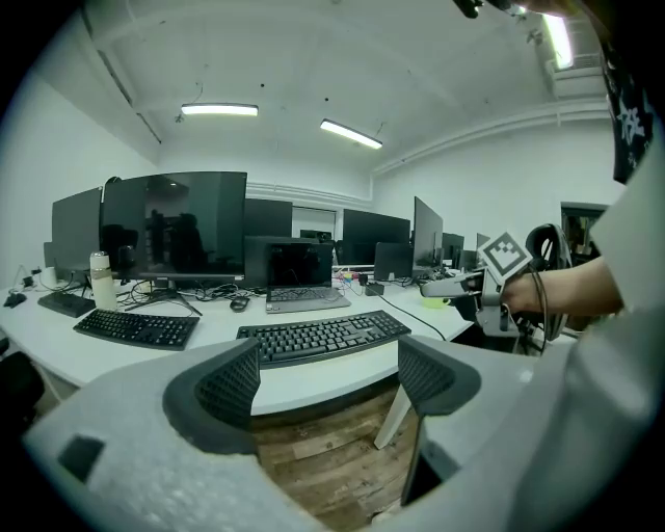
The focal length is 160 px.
Query: Compute the depth of the surface at column 194, row 287 in camera coordinates. I need it in m. Just the number.
Result: 0.58
Query: Guess how far the keyboard @ column 323, row 336 is from the lens. I need it in m. Just the number. (Use "NOT_FOUND" if it's out of view.)
Result: 0.36
Query: Looking at this photo, what's the depth of the surface at column 459, row 250 (m)? Just the number.
Result: 1.50
